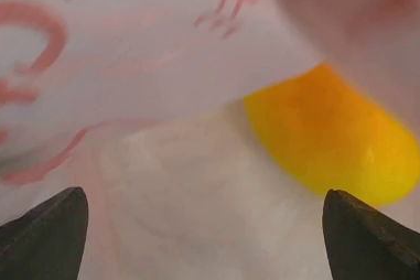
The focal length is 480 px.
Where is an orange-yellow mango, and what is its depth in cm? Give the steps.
Position in the image: (334, 138)
Edge pixels: (300, 180), (364, 97)
Size in the image = √((364 - 300)² + (180 - 97)²) = 105 px
Real size ≈ 4.1 cm
Distance from the camera = focal length · real size / size in the image = 480 · 4.1 / 105 = 18.7 cm
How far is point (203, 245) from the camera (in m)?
0.207
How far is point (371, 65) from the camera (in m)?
0.233
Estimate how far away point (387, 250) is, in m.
0.096
